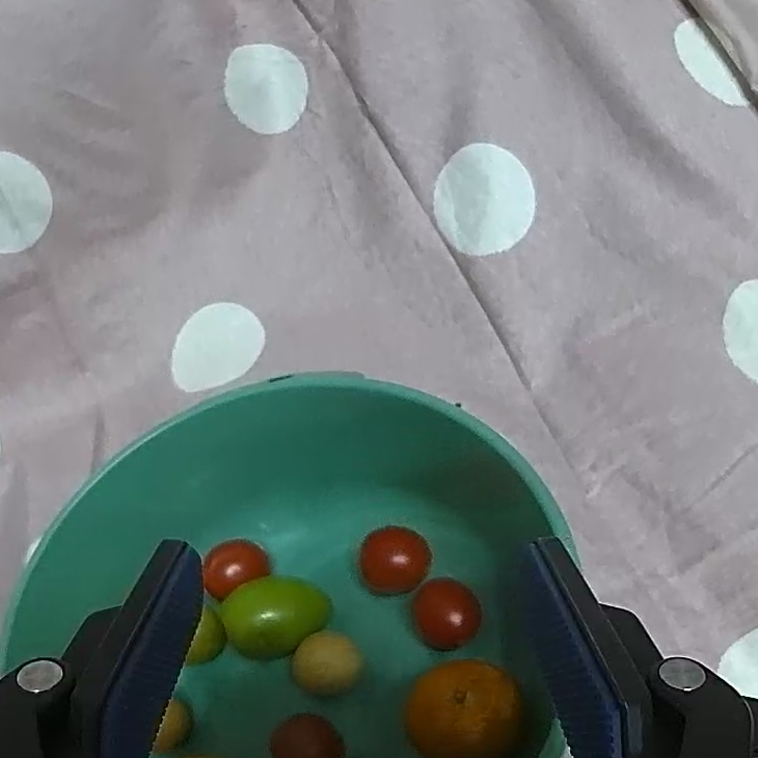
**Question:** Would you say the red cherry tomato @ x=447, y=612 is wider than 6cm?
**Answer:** No.

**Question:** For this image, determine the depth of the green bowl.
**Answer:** 27.3cm.

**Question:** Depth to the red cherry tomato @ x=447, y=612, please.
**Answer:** 22.8cm.

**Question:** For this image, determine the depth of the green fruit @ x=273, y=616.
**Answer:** 23.7cm.

